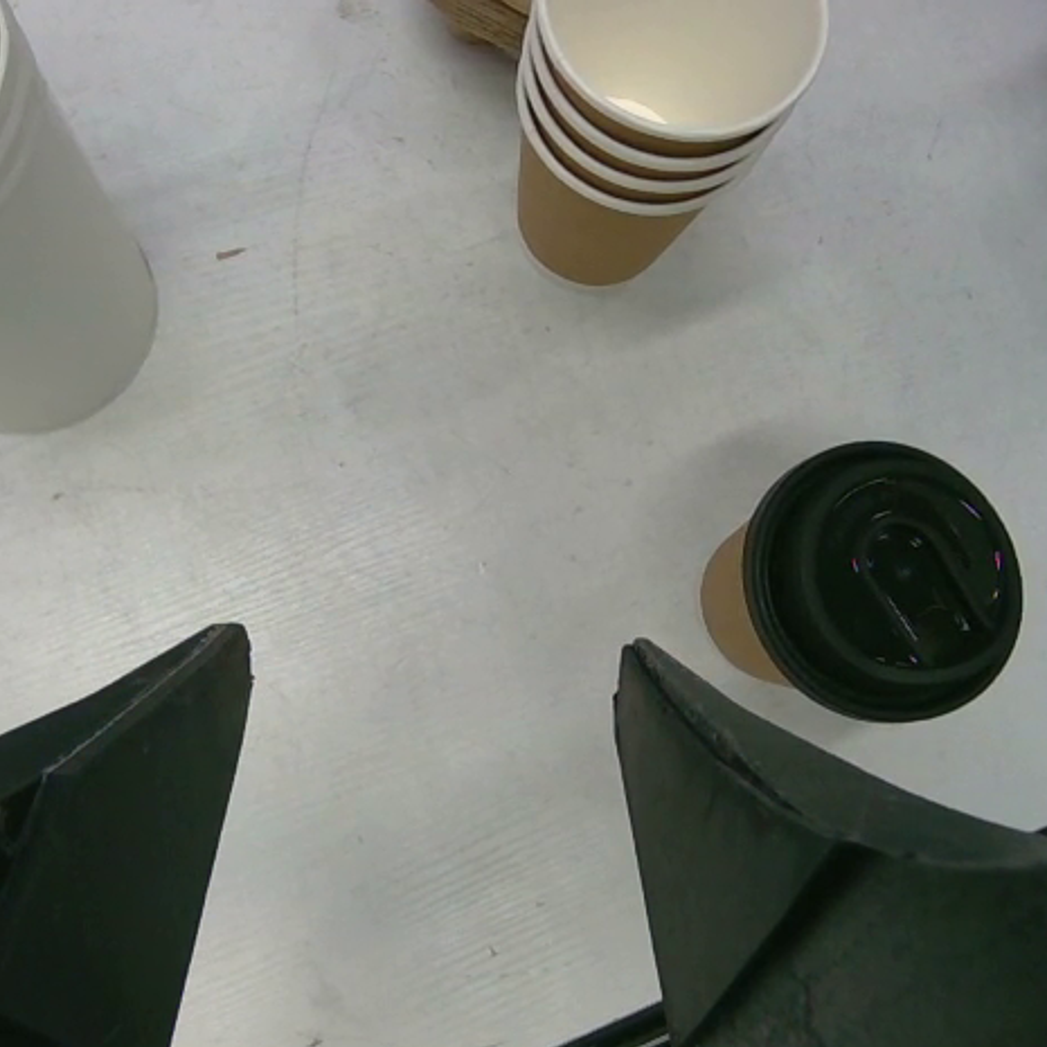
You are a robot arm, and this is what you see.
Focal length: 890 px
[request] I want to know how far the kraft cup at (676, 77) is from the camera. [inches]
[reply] Depth: 10.6 inches.
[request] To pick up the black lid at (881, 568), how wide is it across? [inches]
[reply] Close to 3.3 inches.
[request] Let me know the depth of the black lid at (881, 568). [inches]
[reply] Looks like 10.5 inches.
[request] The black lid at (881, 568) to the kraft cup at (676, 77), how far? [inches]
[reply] The distance is about 6.4 inches.
